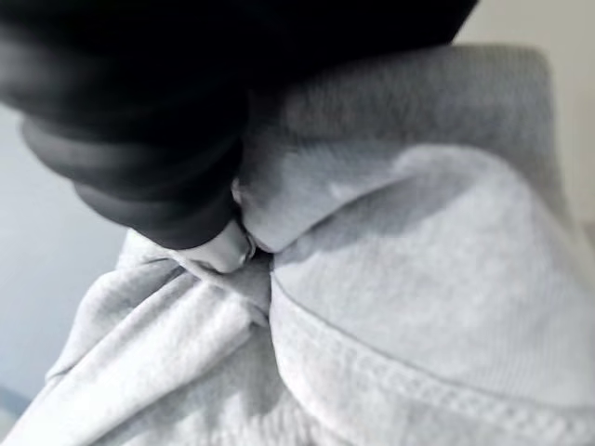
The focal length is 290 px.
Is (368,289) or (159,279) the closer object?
(368,289)

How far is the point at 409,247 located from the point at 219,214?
49 mm

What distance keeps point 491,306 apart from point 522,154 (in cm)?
3.4

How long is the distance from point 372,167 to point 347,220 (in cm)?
1.6

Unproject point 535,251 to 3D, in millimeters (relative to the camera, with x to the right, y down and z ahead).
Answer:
(53, 3, 61)

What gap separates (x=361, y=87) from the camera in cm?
6.4

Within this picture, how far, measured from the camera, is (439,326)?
0.234 ft

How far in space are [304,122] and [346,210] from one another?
25mm

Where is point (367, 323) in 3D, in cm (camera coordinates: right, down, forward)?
(2.3, 2.3, 7.9)

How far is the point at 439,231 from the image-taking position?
0.069 meters

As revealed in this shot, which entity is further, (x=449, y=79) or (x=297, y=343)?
(x=297, y=343)

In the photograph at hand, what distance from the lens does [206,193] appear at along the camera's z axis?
0.226 feet

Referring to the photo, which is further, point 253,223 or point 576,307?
point 253,223

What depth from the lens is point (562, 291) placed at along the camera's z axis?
0.199 feet

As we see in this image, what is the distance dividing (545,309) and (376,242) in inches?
1.46

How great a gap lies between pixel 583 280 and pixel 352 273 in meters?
0.048

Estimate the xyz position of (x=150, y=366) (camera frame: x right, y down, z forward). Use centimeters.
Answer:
(-4.5, 4.4, 10.1)

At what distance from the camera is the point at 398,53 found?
6.2cm

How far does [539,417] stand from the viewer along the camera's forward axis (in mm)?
61

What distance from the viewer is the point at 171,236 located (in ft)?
0.251

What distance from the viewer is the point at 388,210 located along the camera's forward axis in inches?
2.89
